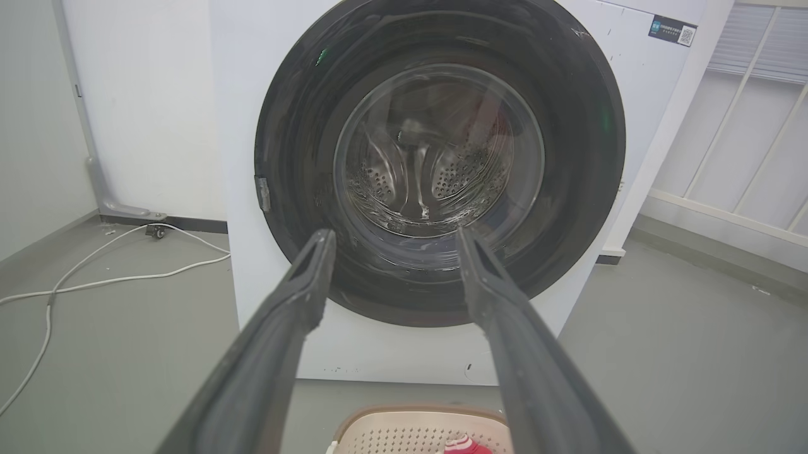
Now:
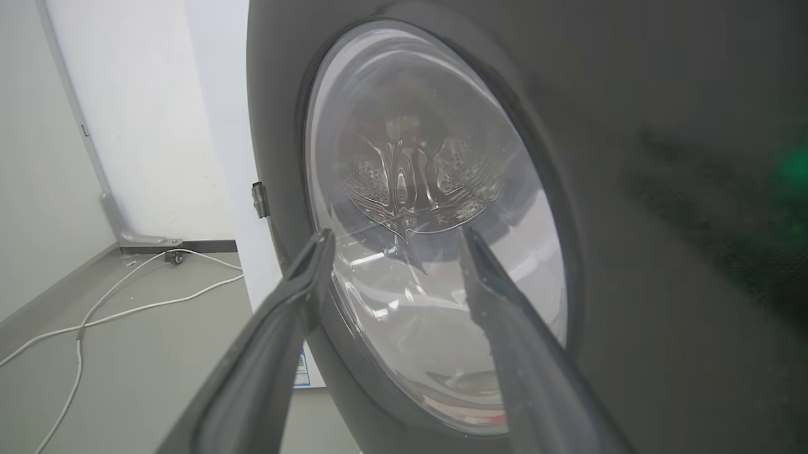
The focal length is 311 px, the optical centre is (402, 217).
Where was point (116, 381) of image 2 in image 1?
[85, 352]
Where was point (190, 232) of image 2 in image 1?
[175, 208]
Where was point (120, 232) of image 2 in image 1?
[103, 199]
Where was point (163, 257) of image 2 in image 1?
[144, 230]
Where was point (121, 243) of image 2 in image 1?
[102, 210]
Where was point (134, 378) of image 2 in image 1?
[105, 350]
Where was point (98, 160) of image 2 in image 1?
[89, 123]
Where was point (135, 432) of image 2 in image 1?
[101, 406]
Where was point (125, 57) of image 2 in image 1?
[130, 21]
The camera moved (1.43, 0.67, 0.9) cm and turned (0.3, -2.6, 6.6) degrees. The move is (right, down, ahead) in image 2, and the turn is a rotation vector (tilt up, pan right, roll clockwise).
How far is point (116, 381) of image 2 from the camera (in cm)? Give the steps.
In image 1: (85, 352)
Lens distortion: too large to triangulate
Depth ≈ 65.8 cm
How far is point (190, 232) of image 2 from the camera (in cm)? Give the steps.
In image 1: (175, 208)
Lens distortion: small
Without the rotation = (175, 208) rotated by (-0.3, 2.6, -6.6) degrees = (196, 234)
Parallax in x = 196 - 190 = 6 px, too small to triangulate
Depth ≈ 108.7 cm
